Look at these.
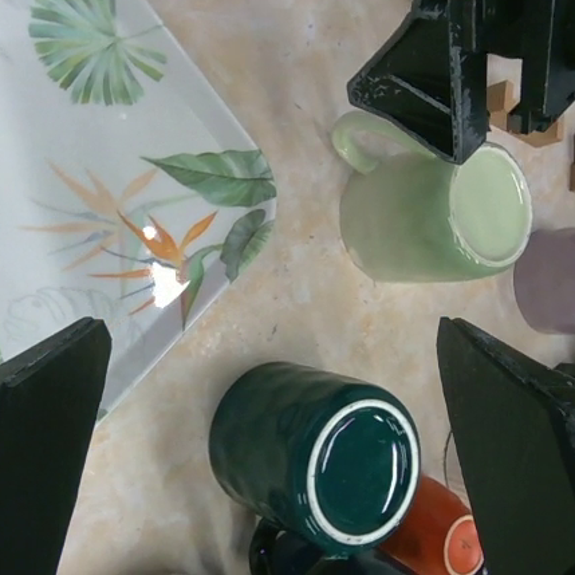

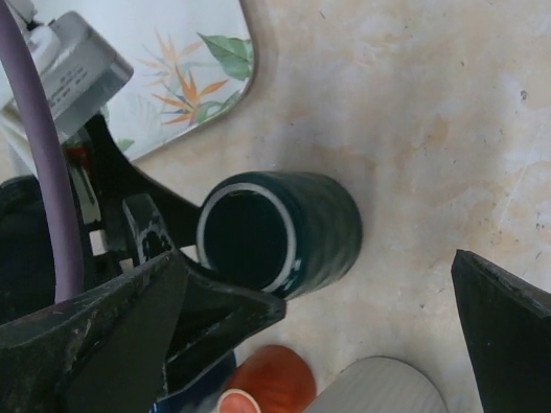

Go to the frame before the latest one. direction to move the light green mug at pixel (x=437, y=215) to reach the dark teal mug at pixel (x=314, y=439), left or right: left
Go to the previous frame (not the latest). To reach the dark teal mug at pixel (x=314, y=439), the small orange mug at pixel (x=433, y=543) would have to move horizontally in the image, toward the left.
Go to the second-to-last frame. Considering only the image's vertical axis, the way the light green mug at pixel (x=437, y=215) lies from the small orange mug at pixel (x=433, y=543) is up.
